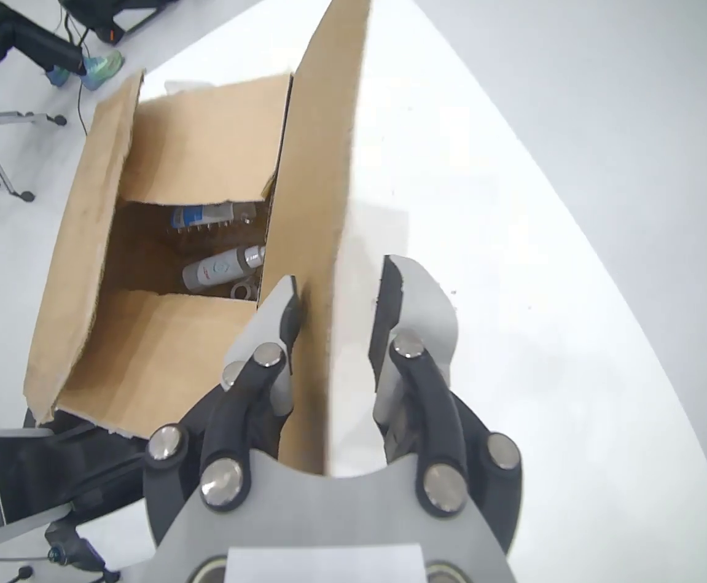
**need distance the surface at 105,553 to the surface at 64,517**
6.2 inches.

**How far into the scene is the surface at 64,517, counting from the camera?**
26.8 inches.

**What's the distance between the surface at 596,399 and the surface at 273,361?**
13.2 inches.

**Could you tell me how far apart the surface at 378,237 and the surface at 570,182 really are?**
33.7 inches.

**Please determine whether the surface at 570,182 is closer to the camera than the surface at 105,553.**
No.

**Between the surface at 273,361 and the surface at 378,237, how much farther out is the latter?**
10.9 inches.

